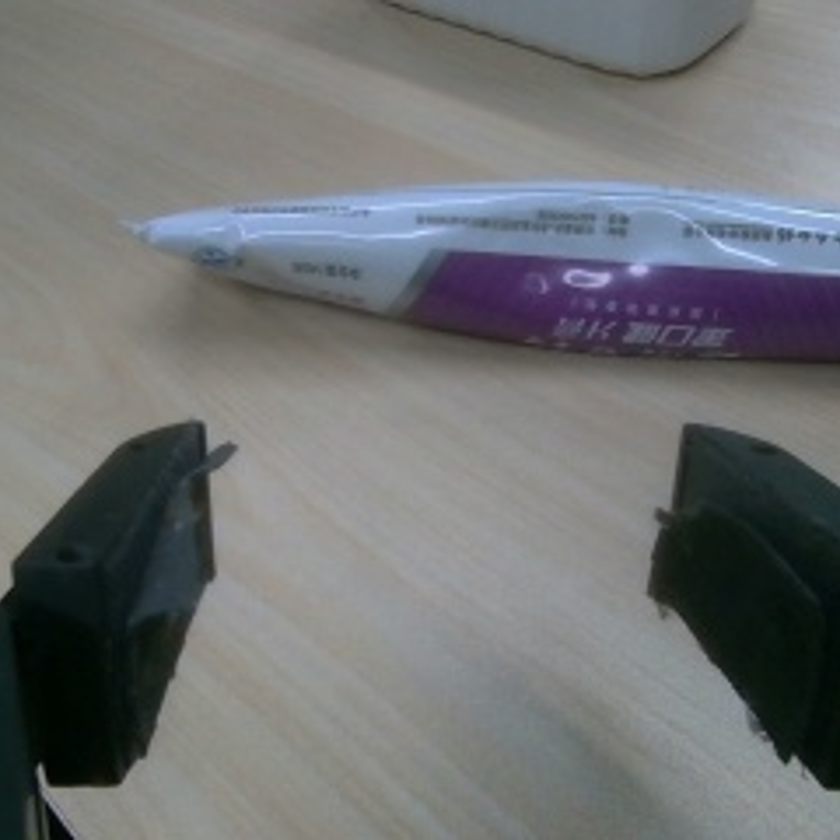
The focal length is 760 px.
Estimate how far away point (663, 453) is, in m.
0.163
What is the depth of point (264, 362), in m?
0.194
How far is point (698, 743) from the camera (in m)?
0.129
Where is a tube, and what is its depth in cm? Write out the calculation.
Position in the image: (610, 271)
Opposite edges: (596, 350), (606, 186)
Size in the image = √((606 − 596)² + (350 − 186)²) = 164 px
Actual size ≈ 3.6 cm
Distance from the camera = focal length × actual size / size in the image = 760 × 3.6 / 164 = 16.7 cm
